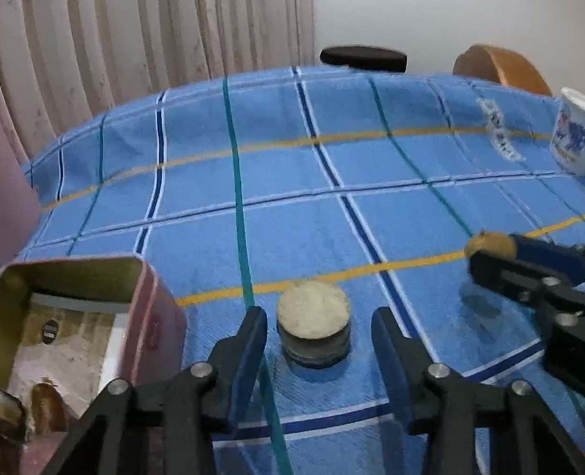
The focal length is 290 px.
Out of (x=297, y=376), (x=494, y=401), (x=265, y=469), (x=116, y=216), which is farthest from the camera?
(x=116, y=216)

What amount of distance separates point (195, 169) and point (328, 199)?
0.429 feet

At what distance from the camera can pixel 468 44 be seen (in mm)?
1616

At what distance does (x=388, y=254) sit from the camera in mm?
173

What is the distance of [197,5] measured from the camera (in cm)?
94.9

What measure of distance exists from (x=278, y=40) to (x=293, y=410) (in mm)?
2100

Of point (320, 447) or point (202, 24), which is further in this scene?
point (202, 24)

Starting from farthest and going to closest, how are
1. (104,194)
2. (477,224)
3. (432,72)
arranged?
(432,72) → (104,194) → (477,224)

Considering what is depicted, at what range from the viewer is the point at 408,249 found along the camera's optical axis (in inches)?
6.84

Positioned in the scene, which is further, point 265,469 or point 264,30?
point 264,30

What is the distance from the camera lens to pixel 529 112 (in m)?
0.280

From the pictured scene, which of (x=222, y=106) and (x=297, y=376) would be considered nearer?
(x=297, y=376)

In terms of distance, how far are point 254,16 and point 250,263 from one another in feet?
5.933

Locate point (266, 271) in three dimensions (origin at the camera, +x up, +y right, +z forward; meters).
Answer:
(-0.020, -0.015, 0.172)

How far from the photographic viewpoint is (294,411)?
0.112 meters

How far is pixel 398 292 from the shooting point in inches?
5.99

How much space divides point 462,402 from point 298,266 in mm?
125

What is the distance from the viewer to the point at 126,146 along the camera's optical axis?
270 millimetres

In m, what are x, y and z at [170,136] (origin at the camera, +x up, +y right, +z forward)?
(0.105, -0.130, 0.274)

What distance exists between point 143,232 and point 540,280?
0.821 ft

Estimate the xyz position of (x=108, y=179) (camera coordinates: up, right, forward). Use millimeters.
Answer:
(62, -201, 266)

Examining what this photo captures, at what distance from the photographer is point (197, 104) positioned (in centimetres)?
27.3

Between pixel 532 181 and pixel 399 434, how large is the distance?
280 mm
